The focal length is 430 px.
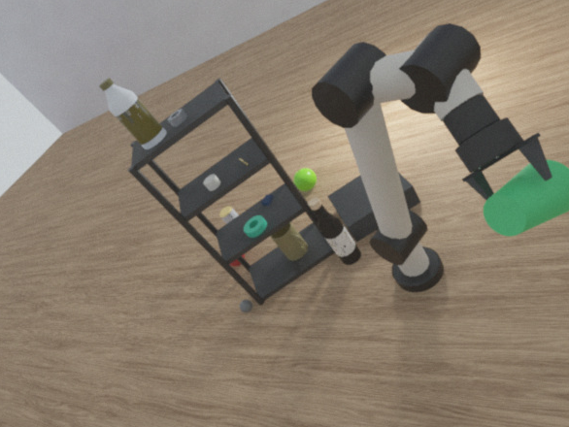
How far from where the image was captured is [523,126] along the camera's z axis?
1.224 m

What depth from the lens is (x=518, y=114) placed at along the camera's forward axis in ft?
4.165

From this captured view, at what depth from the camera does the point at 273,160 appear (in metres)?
1.060

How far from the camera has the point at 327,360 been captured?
1.026m

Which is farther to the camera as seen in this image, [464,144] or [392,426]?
[392,426]

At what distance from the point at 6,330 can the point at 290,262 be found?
1707 mm

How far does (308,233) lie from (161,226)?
918 millimetres

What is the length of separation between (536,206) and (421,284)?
46.1 cm

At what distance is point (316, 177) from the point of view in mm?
1549

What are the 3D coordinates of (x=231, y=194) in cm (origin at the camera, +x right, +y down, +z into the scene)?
(-23.1, -8.3, 186.7)

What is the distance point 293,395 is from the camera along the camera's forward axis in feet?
3.308

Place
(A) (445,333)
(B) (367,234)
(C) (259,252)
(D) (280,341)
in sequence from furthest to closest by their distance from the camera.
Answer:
(C) (259,252), (B) (367,234), (D) (280,341), (A) (445,333)

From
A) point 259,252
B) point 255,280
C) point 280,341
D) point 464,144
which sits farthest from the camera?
point 259,252

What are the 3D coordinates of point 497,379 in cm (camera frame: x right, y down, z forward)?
(39.6, 31.0, 80.5)

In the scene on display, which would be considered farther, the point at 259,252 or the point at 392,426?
the point at 259,252

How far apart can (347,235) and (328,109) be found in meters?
0.529

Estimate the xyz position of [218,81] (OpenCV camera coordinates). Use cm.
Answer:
(-16.8, -33.9, 109.6)

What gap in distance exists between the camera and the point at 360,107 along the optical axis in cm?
64.6

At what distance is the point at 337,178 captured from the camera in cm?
153.0

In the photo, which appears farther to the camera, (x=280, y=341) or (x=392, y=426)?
(x=280, y=341)

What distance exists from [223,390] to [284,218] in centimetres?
48.5

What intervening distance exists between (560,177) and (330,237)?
0.607 metres

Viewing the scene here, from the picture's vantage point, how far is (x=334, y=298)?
1.150 m
